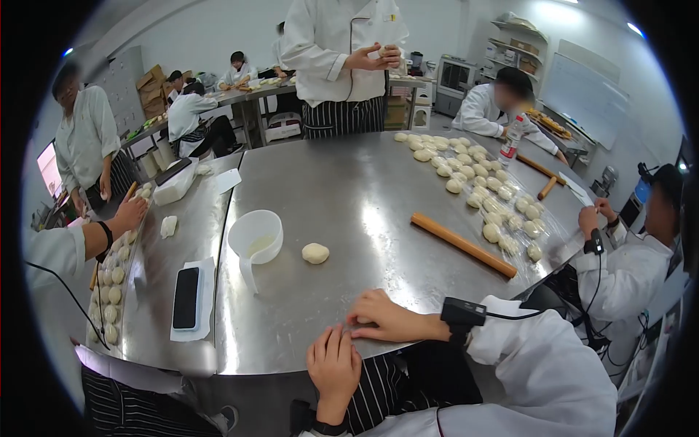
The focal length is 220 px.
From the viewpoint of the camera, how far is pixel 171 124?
1.101 meters

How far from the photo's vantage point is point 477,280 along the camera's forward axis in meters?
0.424

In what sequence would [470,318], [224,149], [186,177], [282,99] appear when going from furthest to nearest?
[282,99] > [224,149] > [186,177] > [470,318]

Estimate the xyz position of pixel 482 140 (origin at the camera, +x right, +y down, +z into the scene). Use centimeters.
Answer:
(64.1, -42.1, 97.1)

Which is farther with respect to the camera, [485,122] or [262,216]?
[485,122]

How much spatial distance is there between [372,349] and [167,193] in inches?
29.56

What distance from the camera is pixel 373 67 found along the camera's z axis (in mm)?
579

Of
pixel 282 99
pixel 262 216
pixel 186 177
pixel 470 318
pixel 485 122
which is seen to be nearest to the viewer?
pixel 470 318

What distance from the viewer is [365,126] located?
35.39 inches

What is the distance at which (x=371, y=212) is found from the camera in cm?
55.8

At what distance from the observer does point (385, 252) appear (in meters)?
0.472

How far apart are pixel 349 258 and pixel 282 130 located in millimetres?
1925

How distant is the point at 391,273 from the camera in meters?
0.441

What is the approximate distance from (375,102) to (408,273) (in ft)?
2.413

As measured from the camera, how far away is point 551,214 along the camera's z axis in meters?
0.555

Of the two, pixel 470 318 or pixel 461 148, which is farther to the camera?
pixel 461 148

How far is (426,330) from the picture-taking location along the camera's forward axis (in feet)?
1.003

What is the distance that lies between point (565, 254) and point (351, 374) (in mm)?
709

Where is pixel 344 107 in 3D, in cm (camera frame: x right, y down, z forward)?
(-5.4, -43.6, 77.3)

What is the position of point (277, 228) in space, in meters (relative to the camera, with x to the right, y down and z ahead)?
(-0.160, 0.013, 0.421)

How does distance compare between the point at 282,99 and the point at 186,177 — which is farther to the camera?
the point at 282,99

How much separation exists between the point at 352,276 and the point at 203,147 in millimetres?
1751

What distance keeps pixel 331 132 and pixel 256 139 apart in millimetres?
1855
